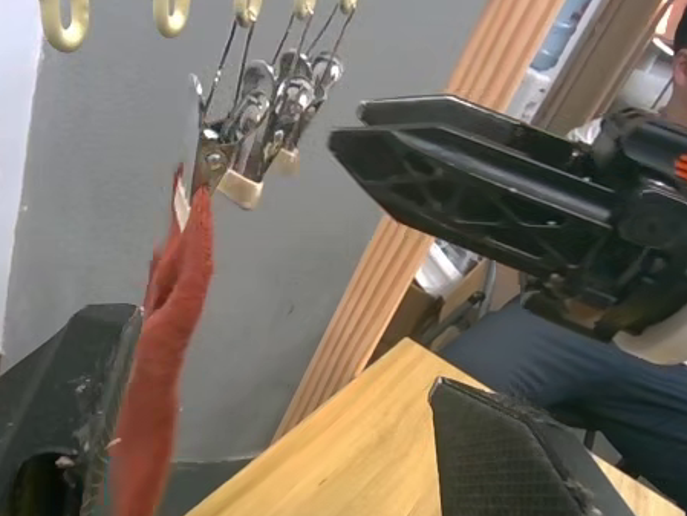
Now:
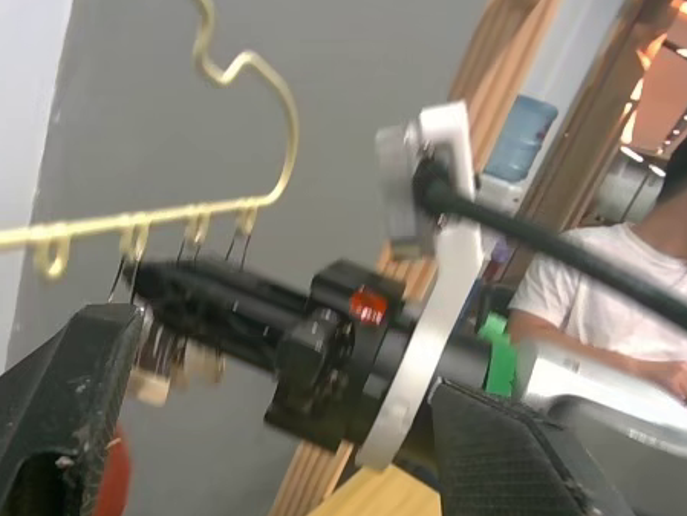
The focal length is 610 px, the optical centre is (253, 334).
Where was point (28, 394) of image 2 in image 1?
on the gripper
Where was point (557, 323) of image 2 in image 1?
hidden
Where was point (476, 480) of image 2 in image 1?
on the gripper
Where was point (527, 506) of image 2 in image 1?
on the gripper
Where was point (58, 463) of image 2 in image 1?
on the gripper
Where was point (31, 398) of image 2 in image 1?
on the gripper
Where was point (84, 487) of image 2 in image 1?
on the gripper
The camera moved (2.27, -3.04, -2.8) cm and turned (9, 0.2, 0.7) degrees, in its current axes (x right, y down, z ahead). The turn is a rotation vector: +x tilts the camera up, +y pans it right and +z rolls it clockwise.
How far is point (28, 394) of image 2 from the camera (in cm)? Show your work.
Same point in image 1: it moves with the camera, so can't triangulate
Depth by eye ≈ 7.0 cm
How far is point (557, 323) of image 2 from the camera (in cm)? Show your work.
Same point in image 1: hidden, so can't triangulate
Depth by eye ≈ 99.3 cm
